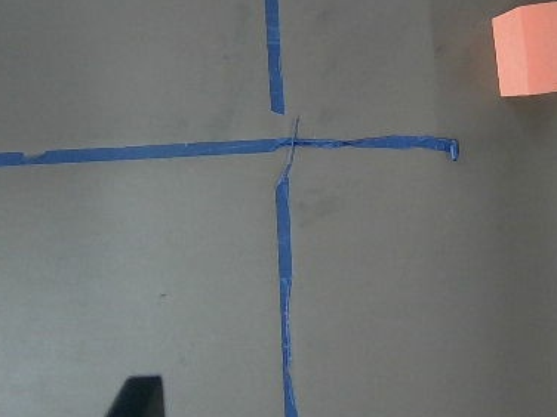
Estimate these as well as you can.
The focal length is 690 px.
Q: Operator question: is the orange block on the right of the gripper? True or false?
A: true
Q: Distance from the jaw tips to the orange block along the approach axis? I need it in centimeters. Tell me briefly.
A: The approach-axis offset between the TCP and the orange block is 31.1cm.
